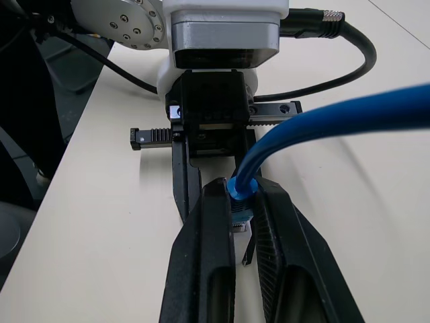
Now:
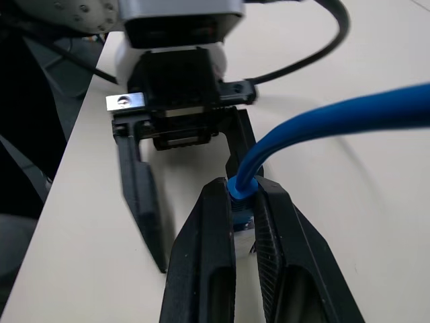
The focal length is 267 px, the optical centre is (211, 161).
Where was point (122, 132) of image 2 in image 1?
moved
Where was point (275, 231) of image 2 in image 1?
on the gripper
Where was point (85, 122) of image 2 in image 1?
[92, 118]
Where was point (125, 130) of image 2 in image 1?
moved
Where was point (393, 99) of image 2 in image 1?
on the gripper
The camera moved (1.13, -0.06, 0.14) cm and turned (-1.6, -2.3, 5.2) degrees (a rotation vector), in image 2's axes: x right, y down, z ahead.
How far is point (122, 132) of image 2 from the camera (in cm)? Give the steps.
In image 1: it moved, so can't triangulate
Estimated depth ≈ 12.7 cm
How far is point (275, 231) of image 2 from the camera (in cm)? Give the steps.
In image 1: it moves with the camera, so can't triangulate
Estimated depth ≈ 6.7 cm
